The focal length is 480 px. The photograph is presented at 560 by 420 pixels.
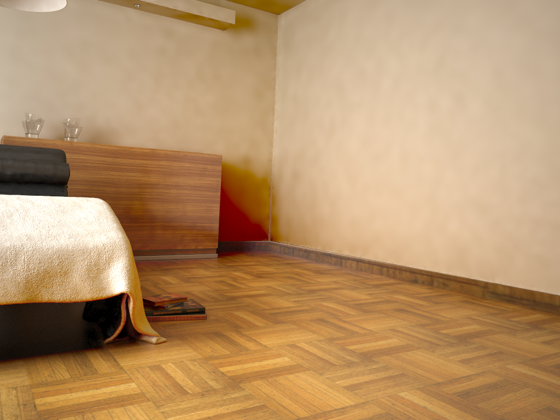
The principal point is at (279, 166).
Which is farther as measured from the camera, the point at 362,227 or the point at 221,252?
the point at 221,252

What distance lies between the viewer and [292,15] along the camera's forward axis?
4.91 meters

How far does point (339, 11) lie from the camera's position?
14.0 ft

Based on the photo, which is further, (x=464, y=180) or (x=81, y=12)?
(x=81, y=12)

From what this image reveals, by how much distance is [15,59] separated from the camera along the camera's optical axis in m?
3.79

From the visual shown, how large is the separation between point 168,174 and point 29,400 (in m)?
2.79

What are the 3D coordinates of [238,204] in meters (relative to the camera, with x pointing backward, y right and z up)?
(-4.80, -0.41, -0.38)

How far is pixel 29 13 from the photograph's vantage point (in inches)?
152

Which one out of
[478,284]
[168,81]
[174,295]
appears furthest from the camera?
[168,81]

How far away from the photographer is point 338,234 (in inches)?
160

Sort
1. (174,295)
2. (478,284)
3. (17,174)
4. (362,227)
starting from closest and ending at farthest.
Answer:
(174,295), (17,174), (478,284), (362,227)

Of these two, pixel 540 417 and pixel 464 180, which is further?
pixel 464 180

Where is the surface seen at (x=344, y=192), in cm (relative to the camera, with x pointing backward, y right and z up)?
(-404, 54, -21)

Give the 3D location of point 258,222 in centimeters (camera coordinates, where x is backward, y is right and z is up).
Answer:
(-492, -21, -57)

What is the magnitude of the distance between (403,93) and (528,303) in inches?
64.3

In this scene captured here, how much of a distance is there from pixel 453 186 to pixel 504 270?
604 millimetres

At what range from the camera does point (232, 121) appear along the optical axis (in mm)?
4792

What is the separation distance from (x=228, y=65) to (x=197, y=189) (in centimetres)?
139

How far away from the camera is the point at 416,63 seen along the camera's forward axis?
3.47 metres

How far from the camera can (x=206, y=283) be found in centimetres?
297

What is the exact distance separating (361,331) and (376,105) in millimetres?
2141

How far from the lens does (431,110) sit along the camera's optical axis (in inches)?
131

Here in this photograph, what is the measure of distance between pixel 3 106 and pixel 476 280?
3615 millimetres
